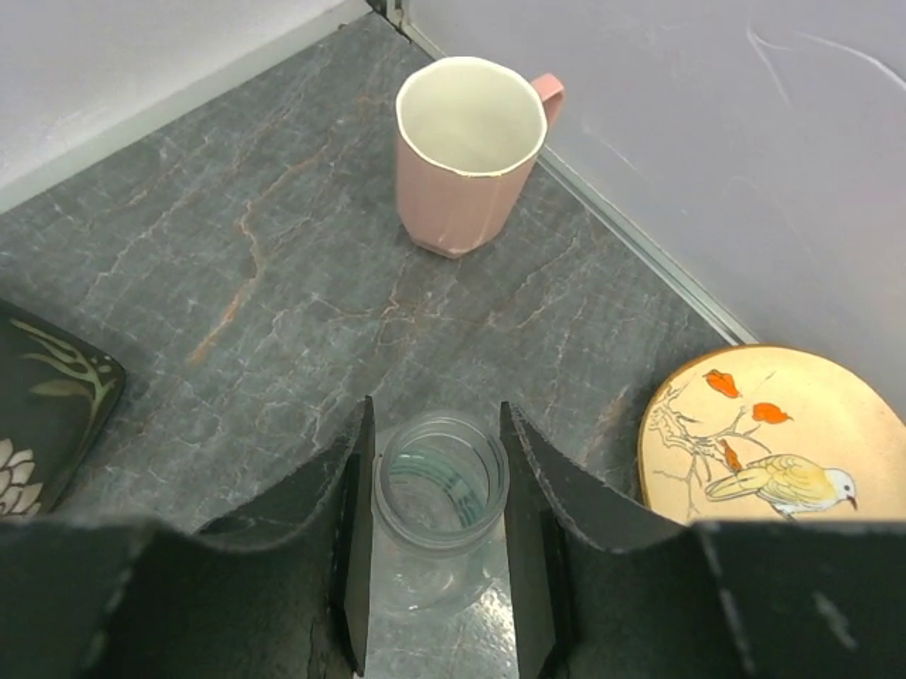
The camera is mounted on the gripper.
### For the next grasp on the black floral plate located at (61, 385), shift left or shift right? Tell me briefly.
Easy: left.

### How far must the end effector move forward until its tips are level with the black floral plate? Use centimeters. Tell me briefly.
Around 10.8 centimetres forward.

